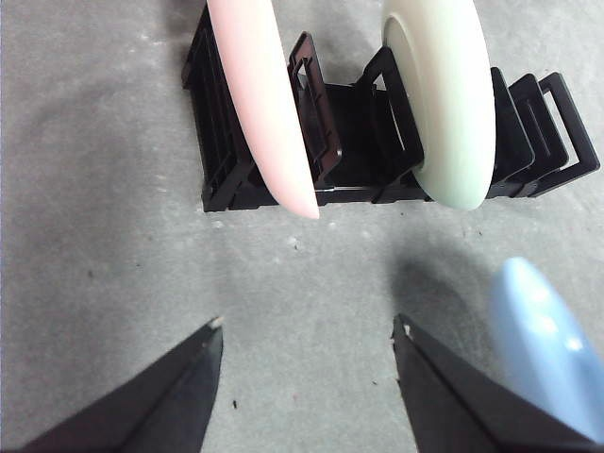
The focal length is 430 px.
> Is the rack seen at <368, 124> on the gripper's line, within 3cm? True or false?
false
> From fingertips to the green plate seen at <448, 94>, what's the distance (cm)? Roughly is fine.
19cm
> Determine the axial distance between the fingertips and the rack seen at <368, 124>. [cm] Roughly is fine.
30cm
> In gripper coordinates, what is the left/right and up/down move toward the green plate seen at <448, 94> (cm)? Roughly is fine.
right 8cm and up 5cm
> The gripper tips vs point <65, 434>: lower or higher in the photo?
higher
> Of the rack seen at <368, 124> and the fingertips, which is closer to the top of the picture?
the rack seen at <368, 124>
